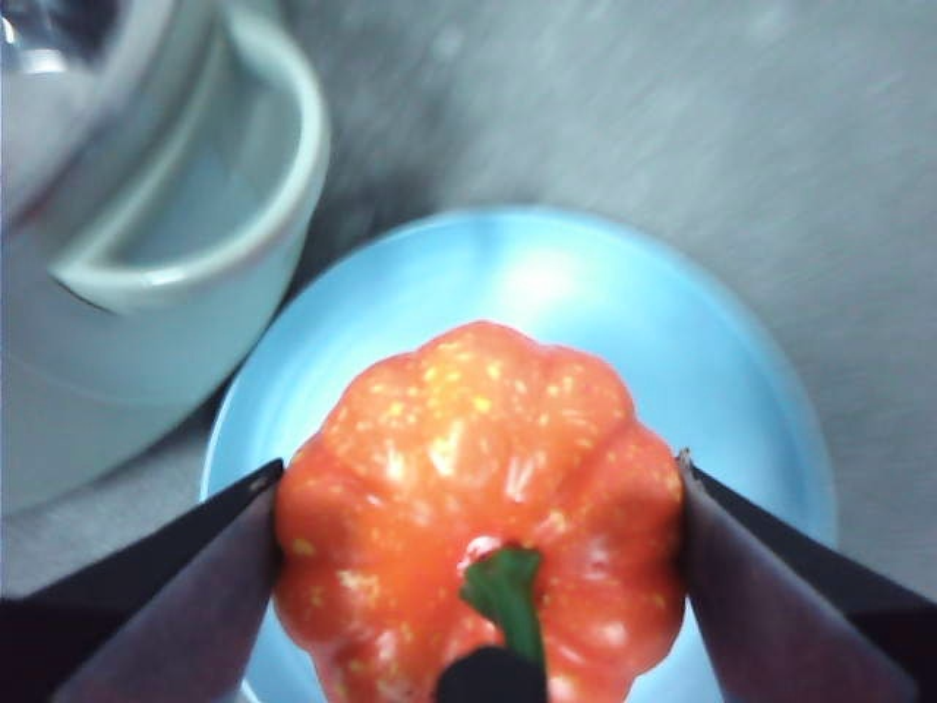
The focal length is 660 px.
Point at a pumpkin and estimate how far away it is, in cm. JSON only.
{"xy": [482, 506], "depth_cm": 10.2}
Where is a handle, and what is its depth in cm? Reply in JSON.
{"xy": [192, 205], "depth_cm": 15.3}
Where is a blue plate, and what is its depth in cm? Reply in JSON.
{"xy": [615, 308], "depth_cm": 25.2}
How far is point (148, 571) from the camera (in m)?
0.086
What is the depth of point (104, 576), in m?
0.084
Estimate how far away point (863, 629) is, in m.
0.076
